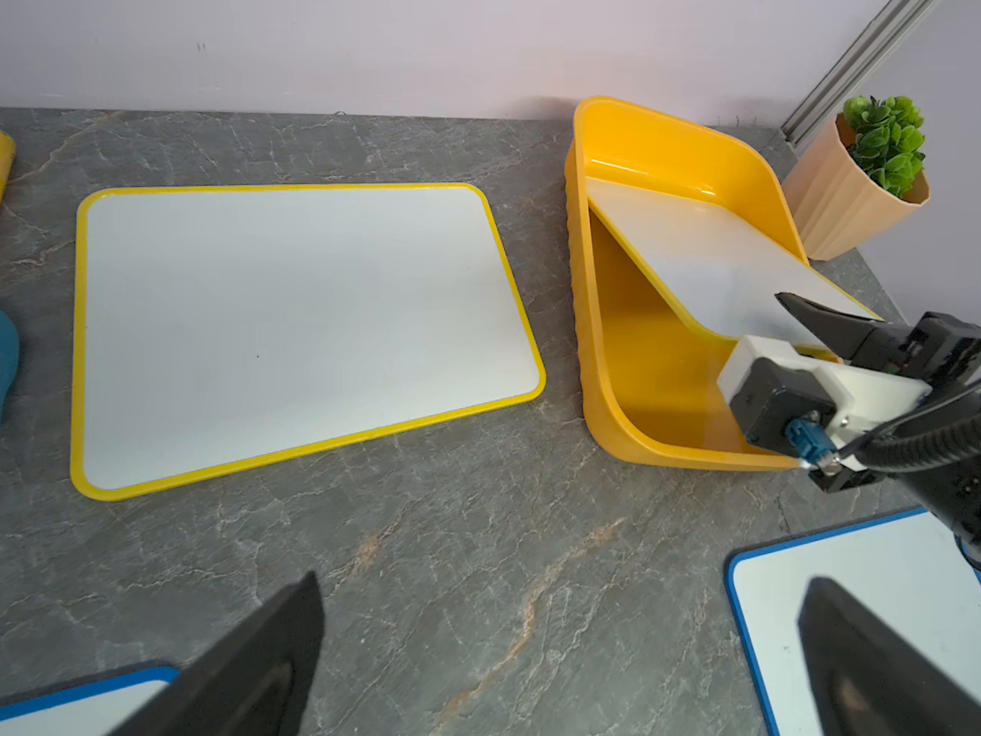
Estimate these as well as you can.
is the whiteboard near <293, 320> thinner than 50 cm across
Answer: Yes
